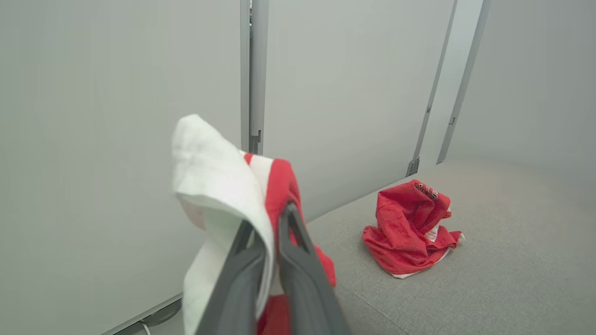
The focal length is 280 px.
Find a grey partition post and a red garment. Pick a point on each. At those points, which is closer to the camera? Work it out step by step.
Grey partition post: at (468, 73), depth ~ 118.4 cm
Red garment: at (411, 206), depth ~ 51.8 cm
Compare the depths: 51.8 < 118.4
Closer: red garment
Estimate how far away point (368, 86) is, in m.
0.996
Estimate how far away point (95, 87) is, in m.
0.486
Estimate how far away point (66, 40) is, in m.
0.436
